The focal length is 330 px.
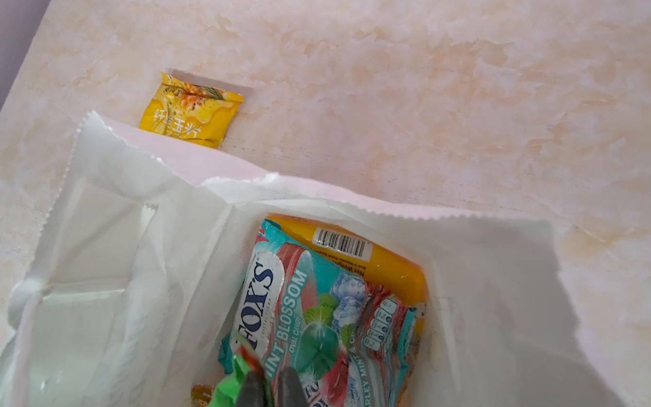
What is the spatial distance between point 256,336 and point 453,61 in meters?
0.34

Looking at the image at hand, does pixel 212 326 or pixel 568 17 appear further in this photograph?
pixel 568 17

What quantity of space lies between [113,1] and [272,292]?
0.52m

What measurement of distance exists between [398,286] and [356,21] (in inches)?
12.40

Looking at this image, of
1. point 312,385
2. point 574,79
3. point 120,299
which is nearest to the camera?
point 120,299

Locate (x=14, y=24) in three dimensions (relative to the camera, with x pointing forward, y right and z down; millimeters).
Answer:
(486, -547, -297)

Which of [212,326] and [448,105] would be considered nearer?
[212,326]

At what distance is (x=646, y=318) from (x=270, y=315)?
12.24 inches

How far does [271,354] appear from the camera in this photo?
0.26m

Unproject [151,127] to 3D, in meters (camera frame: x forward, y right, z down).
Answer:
(0.377, -0.219, -0.089)

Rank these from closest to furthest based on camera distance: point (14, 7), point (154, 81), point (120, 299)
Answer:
point (120, 299)
point (154, 81)
point (14, 7)

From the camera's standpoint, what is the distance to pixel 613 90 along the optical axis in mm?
370

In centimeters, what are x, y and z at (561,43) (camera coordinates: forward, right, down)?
(38.6, 24.1, -15.6)

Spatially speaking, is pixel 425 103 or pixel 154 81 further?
pixel 154 81

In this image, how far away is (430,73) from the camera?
39.1 cm

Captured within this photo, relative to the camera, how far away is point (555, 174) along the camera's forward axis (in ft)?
1.16

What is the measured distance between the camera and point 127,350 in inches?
6.07

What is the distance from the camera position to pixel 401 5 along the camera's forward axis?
0.42 m

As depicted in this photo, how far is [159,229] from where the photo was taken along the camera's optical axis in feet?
0.52

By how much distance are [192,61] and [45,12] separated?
1.280ft

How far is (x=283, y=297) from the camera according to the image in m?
0.25

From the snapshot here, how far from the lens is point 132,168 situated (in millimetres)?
121

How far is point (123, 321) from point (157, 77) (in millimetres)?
381
